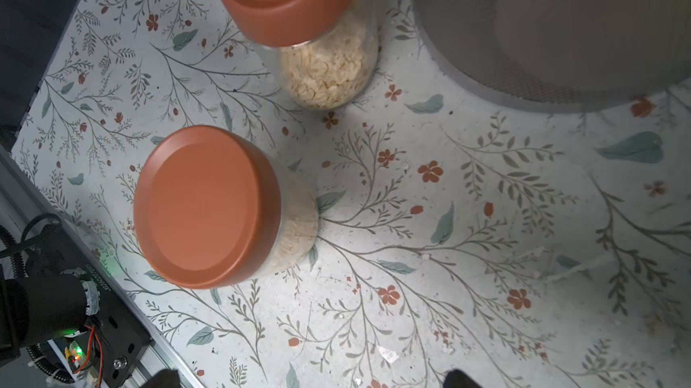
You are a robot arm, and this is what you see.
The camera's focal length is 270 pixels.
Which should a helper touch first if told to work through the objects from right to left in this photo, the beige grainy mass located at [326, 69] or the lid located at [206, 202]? the beige grainy mass
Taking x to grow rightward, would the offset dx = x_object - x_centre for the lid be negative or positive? negative
